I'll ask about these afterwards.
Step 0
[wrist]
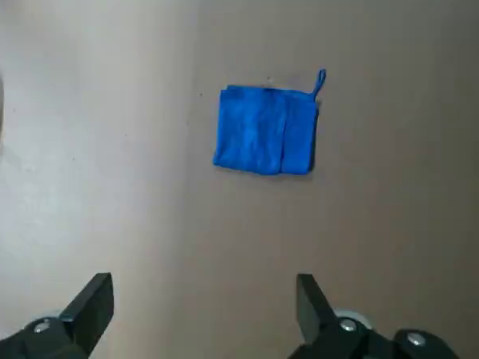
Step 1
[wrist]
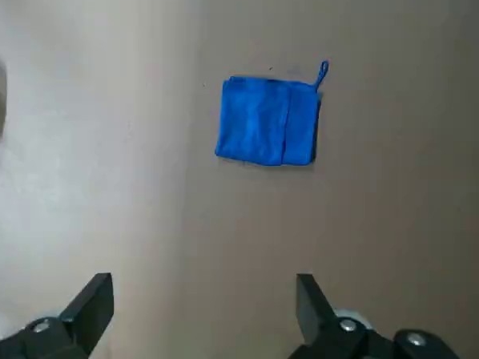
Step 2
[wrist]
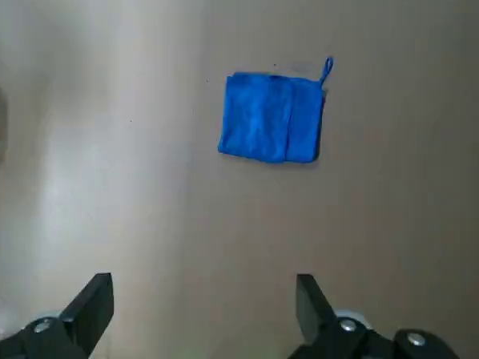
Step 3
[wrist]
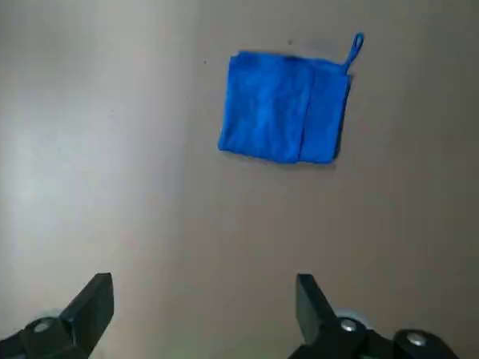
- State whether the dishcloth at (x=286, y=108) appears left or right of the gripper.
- right
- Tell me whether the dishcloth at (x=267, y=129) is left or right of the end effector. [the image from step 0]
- right
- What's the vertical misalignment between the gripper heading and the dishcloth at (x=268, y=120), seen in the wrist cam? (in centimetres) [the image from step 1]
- up: 9.2 centimeters
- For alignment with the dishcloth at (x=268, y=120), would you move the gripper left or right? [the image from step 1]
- right
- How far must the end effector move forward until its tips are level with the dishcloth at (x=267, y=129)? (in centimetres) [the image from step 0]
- 40.9 centimeters
